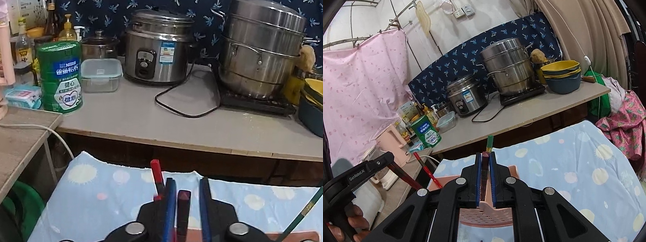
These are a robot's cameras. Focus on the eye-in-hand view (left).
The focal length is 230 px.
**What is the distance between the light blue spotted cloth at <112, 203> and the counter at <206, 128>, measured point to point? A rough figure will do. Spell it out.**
Thirty-four centimetres

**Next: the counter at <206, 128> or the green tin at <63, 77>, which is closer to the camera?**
The green tin

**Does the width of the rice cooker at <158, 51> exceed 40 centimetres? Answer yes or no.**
No

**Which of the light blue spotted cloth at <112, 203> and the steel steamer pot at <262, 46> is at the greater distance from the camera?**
The steel steamer pot

